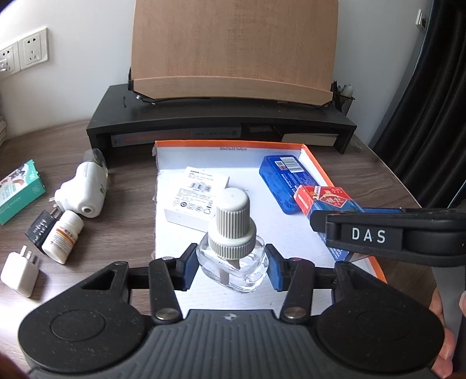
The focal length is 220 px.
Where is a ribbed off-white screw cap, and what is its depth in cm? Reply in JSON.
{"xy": [232, 229], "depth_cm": 10.5}
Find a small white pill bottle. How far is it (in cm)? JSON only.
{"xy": [58, 244], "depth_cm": 17.4}
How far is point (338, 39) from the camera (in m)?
0.425
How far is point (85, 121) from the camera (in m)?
0.390
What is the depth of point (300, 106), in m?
0.385
